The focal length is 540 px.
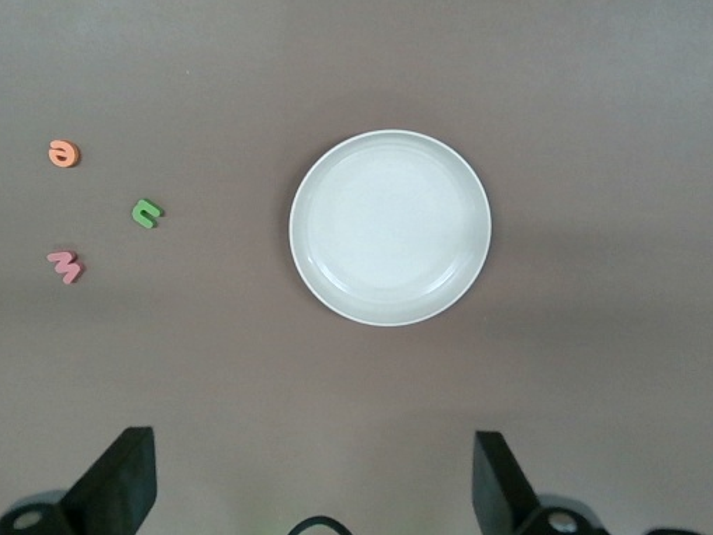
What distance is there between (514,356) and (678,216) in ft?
0.733

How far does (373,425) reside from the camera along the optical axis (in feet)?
2.052

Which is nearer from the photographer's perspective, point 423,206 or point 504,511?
point 504,511

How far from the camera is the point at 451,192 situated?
538mm

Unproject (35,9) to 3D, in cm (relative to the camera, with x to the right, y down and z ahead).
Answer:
(-29.7, -23.9, 48.7)

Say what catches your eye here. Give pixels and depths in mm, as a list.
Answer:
- beige plate (390, 227): 551 mm

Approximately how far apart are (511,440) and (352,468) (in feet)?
0.618

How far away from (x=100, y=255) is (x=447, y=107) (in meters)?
0.384

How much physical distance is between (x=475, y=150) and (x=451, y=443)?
334 mm

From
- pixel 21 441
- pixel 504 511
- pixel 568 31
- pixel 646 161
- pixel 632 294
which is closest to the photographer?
pixel 504 511

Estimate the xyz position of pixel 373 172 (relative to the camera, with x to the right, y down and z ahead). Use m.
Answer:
(0.017, -0.094, 0.533)

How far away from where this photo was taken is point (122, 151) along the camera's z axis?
0.528 meters

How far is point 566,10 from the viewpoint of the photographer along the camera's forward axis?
0.494 meters

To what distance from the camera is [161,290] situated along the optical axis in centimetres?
57.3

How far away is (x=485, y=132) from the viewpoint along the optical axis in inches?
20.77

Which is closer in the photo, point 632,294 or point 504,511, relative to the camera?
point 504,511

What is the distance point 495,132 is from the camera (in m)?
0.528

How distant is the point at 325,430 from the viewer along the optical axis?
2.056ft
